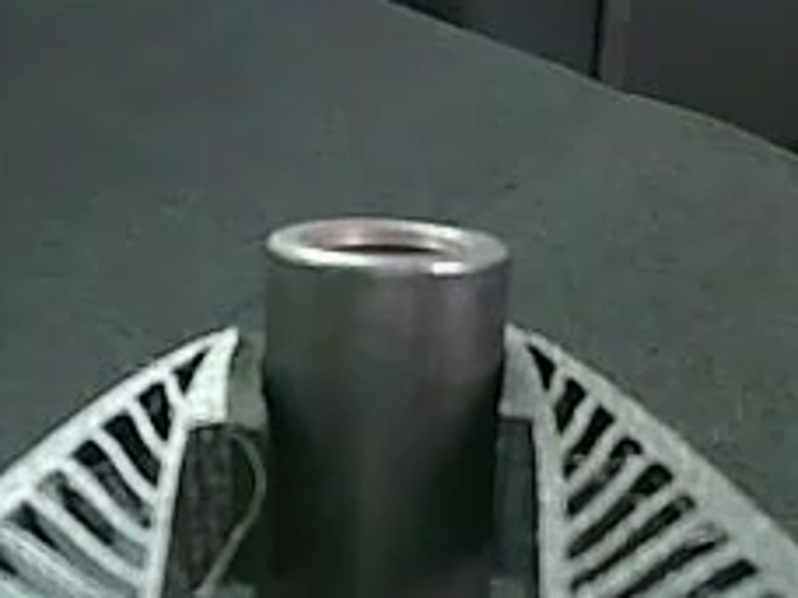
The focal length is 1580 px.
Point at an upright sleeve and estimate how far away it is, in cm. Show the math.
Position in the image: (379, 501)
Endpoints: (276, 469), (496, 472)
Apparent span = √((496 - 276)² + (472 - 469)²) = 220 px
Physical span ≈ 1.8 cm
Distance from the camera = focal length · physical span / apparent span = 1580 · 1.8 / 220 = 12.9 cm
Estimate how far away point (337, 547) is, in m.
0.128
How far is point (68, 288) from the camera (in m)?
0.378
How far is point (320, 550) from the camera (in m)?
0.128
